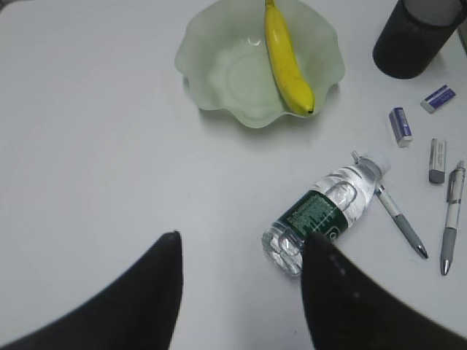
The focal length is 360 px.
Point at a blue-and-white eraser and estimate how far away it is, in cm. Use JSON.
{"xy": [443, 95], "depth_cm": 48.5}
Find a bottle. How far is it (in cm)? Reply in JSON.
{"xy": [338, 200], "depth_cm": 38.9}
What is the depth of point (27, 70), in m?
0.52
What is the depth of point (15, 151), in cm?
47.3
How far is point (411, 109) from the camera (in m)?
0.49
